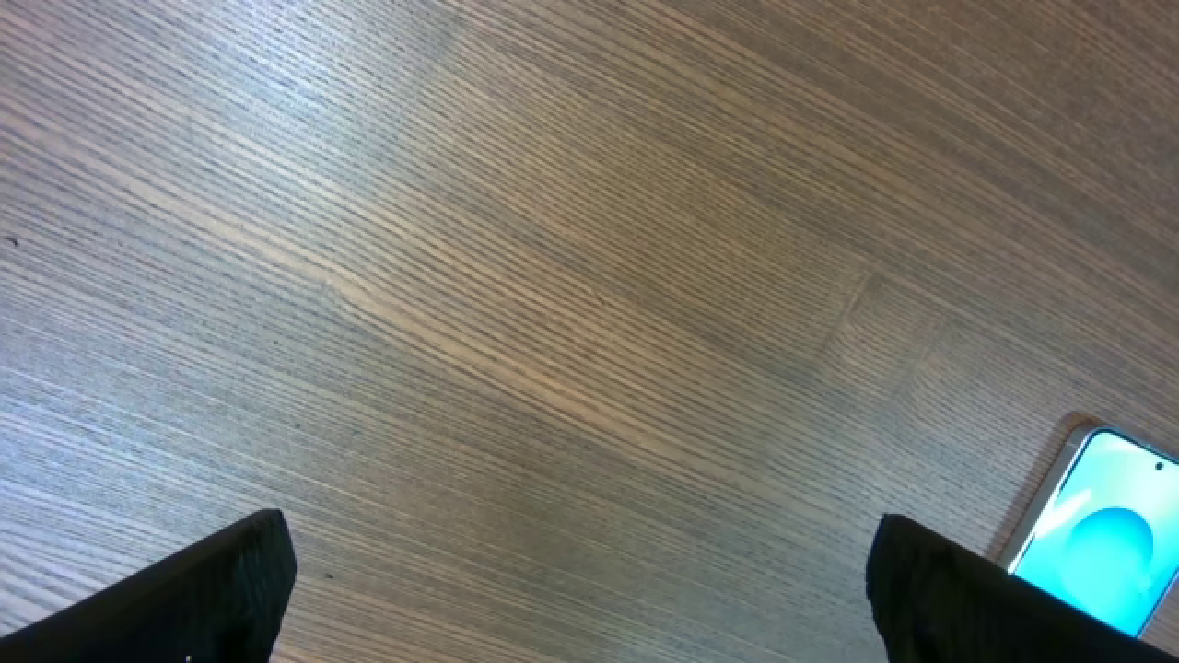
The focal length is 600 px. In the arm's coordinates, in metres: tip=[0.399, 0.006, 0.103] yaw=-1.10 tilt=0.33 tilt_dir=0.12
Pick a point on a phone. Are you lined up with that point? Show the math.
Phone: pixel (1091, 551)
Where the gripper would land: (549, 382)
Error right in the image ~ 0.218 m
Error up in the image ~ -0.073 m
Image right, in the arm's axes = (cos(yaw), sin(yaw)) = (cos(-1.10), sin(-1.10)) = (0.454, -0.891)
Image up, in the arm's axes = (-sin(yaw), cos(yaw)) = (0.891, 0.454)
Move = error right * image right + error up * image up = 0.218 * (0.454, -0.891) + (-0.073) * (0.891, 0.454) = (0.034, -0.227) m
New position = tip + move = (0.399, 0.006) + (0.034, -0.227) = (0.433, -0.221) m
Distance to move = sqrt(0.034**2 + (-0.227)**2) = 0.230 m
Lined up (within 0.02 m)? 0.230 >= 0.02, so no
